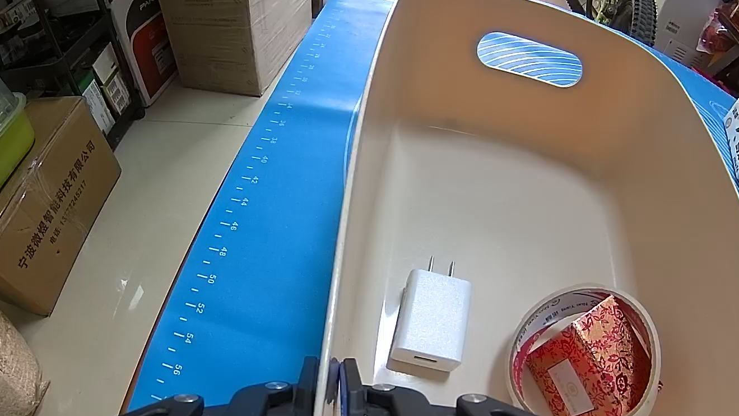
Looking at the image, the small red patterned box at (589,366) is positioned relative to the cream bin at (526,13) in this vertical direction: down.
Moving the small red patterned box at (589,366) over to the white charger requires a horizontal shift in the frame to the left.
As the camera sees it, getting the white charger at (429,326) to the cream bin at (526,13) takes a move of 3 inches to the right, 8 inches up and 0 inches forward.
